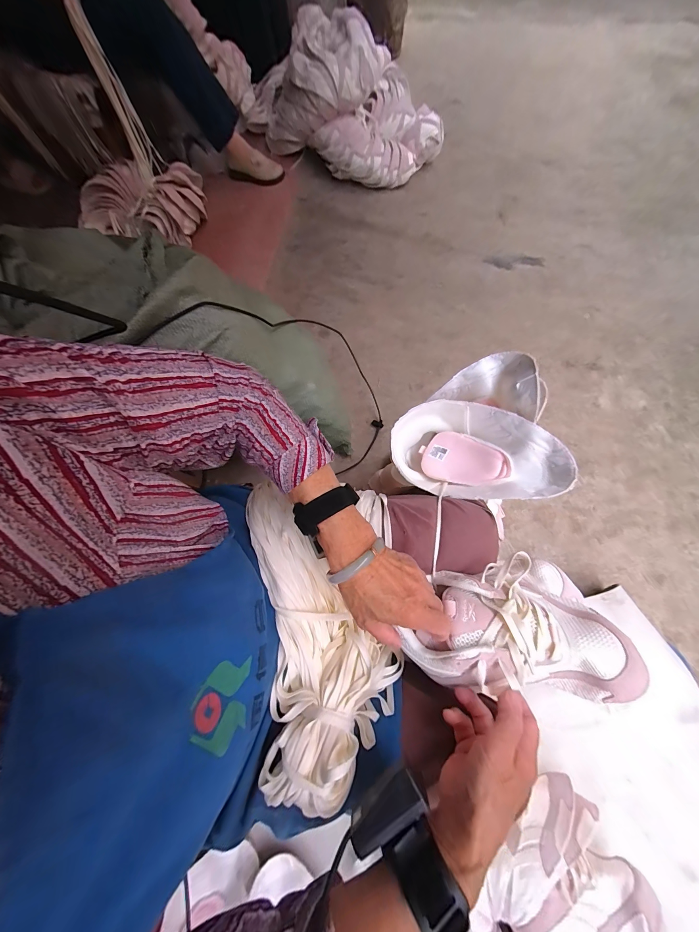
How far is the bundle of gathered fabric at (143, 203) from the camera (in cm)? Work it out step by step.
Edges: (80, 191), (206, 209)
Real size ≈ 44.7 cm
Size in pixels = √((206 − 80)² + (209 − 191)²) = 127 px
Focal length ≈ 310 px
Distance from the camera = focal length × real size / size in pixels = 310 × 44.7 / 127 = 109.1 cm
